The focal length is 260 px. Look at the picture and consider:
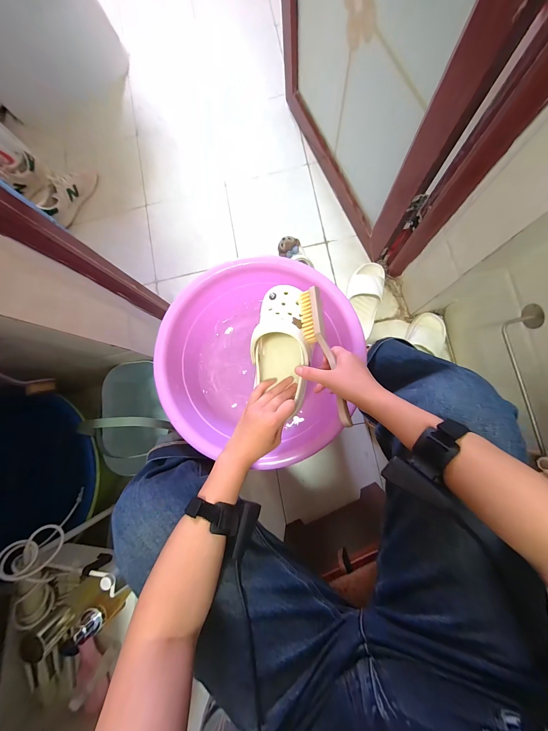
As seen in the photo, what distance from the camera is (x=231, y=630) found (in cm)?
33.0

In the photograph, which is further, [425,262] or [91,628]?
[425,262]

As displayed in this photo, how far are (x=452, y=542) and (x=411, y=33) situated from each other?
0.911 meters

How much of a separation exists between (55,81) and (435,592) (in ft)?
6.111

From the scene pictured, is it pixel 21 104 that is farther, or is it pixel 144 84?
pixel 144 84

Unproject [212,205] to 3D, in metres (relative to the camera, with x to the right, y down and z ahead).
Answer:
(-0.222, -0.575, 0.939)

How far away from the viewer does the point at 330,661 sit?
13.21 inches

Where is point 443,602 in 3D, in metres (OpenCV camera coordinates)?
(0.209, 0.293, 0.322)

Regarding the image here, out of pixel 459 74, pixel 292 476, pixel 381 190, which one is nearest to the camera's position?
pixel 459 74

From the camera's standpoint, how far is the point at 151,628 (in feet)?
0.867

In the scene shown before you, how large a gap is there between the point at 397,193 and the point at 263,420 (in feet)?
1.986

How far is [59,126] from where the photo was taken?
1.059 m

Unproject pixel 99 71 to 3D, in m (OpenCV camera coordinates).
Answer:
(-0.694, -1.172, 1.040)

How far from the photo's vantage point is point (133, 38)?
1162 millimetres

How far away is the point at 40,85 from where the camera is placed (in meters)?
0.994

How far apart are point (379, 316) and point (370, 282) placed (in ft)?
0.364

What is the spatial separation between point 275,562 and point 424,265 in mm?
744

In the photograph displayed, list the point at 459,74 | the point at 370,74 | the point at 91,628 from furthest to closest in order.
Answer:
the point at 370,74, the point at 91,628, the point at 459,74

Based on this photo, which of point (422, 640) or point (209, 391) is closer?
point (422, 640)

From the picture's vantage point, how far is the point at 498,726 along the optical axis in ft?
0.853

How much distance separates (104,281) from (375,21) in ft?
2.337

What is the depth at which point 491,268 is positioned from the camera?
0.583 m

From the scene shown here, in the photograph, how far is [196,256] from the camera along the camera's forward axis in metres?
0.931
